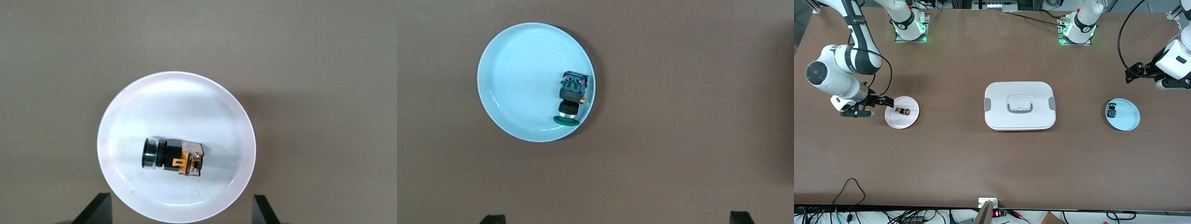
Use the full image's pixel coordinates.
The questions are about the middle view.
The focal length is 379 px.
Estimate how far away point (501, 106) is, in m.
0.596
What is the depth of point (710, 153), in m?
0.587
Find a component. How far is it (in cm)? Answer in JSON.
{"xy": [570, 97], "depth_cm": 55.7}
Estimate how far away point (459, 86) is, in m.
0.602
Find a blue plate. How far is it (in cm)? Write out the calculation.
Location: (515, 83)
Endpoints: (536, 22), (536, 142)
Span in the image = 142 - 22 = 120 px
True span ~ 18.5 cm
Distance = focal length * true span / span in the image = 379 * 18.5 / 120 = 58.4 cm
